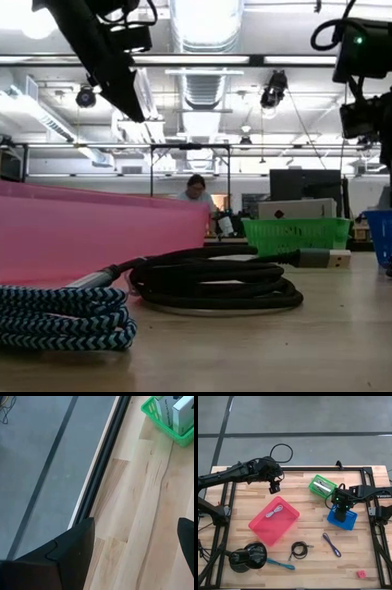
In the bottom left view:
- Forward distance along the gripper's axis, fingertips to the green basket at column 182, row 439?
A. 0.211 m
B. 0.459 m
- A. 0.211 m
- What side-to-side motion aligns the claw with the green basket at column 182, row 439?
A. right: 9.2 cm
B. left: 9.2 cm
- A. right: 9.2 cm
